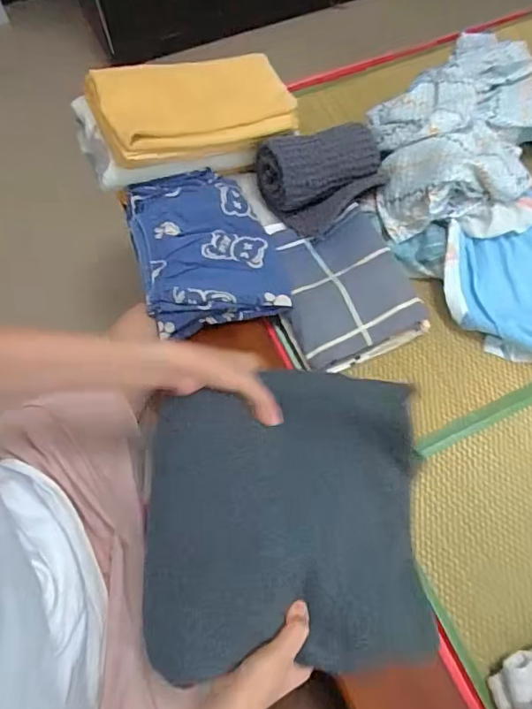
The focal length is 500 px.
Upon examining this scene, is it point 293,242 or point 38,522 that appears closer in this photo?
point 38,522

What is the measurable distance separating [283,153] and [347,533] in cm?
58.3

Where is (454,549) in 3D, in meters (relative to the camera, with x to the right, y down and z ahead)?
(0.246, 0.254, 0.658)

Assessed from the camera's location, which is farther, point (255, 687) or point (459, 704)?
point (459, 704)

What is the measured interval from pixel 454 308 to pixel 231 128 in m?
0.44

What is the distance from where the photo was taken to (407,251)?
0.81 meters

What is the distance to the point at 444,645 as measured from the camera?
0.60 meters

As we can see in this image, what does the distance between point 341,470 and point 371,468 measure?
0.093ft

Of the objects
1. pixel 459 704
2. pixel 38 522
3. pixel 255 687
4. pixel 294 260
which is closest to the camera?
pixel 255 687

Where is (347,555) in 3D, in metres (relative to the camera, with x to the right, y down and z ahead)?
(0.075, 0.184, 0.463)

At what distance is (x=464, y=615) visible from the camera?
61.5cm

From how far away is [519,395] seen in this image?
2.443ft

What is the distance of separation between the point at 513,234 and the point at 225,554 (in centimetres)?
67.7

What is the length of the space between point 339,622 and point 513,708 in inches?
10.33

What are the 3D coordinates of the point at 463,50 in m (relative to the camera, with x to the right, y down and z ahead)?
(0.395, -0.607, 1.009)

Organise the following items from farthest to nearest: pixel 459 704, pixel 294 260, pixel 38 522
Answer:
pixel 294 260 > pixel 459 704 > pixel 38 522

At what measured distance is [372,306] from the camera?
867mm

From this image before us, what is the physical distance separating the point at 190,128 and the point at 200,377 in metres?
0.43

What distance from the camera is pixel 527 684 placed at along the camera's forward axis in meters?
0.54

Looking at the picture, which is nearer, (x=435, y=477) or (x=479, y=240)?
(x=435, y=477)

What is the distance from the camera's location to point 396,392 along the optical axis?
0.48m

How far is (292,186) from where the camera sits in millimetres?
805

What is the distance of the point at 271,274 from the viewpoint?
761mm
